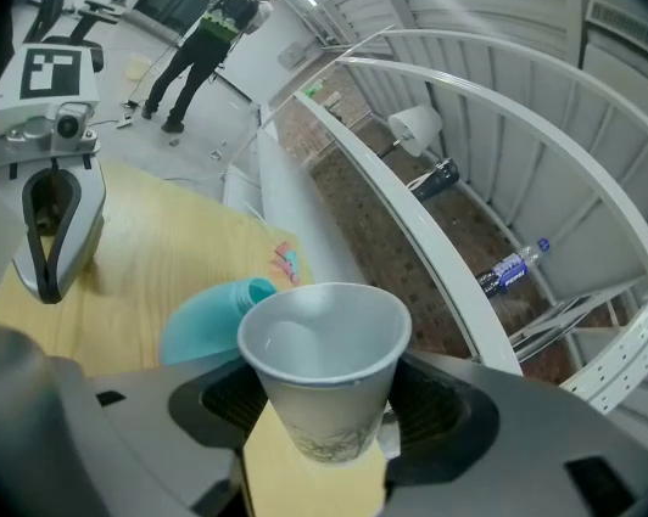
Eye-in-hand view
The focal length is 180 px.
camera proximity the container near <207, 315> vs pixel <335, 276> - the container near <207, 315>
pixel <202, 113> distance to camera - 187.7 cm
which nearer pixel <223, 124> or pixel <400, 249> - pixel <400, 249>
